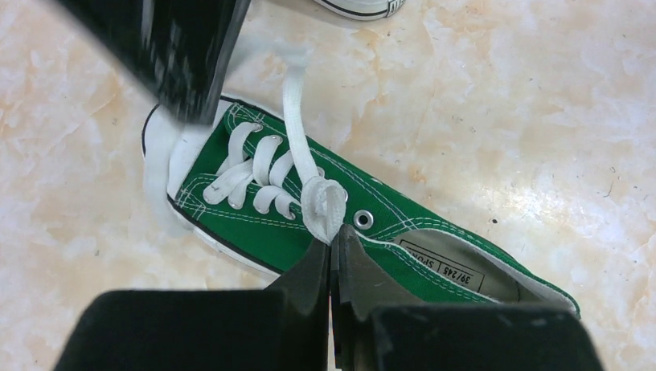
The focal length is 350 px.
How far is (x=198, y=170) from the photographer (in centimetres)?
20.7

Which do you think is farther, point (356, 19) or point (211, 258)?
point (356, 19)

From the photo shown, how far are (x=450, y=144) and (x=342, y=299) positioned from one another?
0.598 ft

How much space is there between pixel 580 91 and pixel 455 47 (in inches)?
3.52

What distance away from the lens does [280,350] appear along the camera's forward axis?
0.101 ft

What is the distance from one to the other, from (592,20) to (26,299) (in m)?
0.45

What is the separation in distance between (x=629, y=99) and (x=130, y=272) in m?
0.36

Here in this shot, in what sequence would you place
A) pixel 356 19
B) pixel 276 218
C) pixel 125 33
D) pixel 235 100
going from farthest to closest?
pixel 356 19 > pixel 235 100 > pixel 276 218 > pixel 125 33

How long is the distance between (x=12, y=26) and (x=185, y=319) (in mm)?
413

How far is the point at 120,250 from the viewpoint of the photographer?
0.25 m

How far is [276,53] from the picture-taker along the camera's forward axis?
10.57 inches

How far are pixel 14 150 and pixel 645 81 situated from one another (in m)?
0.47

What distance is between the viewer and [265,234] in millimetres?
198

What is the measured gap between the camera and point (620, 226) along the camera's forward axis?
206 millimetres

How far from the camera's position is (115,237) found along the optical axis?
0.25m

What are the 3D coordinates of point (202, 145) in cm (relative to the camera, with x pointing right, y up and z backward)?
(-7.4, 2.4, -20.7)

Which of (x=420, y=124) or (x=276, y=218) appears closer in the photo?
(x=276, y=218)

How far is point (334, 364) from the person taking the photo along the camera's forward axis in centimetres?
9.3

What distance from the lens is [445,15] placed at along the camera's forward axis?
258 millimetres

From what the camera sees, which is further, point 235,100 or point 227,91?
point 227,91

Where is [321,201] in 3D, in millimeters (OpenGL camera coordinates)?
(-2, -6, -142)

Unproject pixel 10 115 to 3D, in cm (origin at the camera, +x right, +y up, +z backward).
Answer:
(-25.8, 5.7, -28.7)

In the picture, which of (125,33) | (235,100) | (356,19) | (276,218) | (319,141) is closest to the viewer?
(125,33)
